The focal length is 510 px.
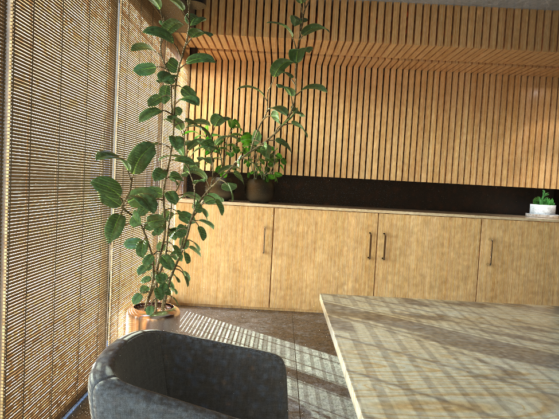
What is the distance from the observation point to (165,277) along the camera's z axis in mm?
4407

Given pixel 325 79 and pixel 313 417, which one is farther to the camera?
pixel 325 79

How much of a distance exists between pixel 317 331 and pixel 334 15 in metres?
3.33

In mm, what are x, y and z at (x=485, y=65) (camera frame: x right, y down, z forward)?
(2468, -1728, 6084)

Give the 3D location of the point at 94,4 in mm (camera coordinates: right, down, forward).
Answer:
(-1182, -1310, 3247)

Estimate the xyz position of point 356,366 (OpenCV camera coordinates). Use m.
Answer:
(0.26, 0.52, 1.68)

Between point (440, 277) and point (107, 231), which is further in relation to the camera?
point (440, 277)

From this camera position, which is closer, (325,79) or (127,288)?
(127,288)

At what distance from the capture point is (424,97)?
653 centimetres

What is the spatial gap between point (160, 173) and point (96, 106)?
2.05 ft

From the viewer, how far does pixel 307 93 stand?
6742 millimetres

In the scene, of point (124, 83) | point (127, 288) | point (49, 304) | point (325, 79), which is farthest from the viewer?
point (325, 79)

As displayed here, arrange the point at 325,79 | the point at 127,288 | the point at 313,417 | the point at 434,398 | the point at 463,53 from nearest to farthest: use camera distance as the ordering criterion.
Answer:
the point at 434,398, the point at 313,417, the point at 127,288, the point at 463,53, the point at 325,79

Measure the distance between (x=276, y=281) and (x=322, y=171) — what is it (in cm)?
167

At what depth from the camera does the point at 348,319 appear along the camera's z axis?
7.47 ft

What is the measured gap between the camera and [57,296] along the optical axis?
293 cm

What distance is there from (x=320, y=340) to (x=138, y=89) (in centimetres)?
289

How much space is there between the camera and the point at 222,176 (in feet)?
13.4

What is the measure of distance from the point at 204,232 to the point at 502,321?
7.97ft

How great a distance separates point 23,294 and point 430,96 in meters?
5.46

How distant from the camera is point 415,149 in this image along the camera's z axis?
6.57 meters

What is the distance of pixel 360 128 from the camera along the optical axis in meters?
6.56

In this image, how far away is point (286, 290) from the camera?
6059 millimetres
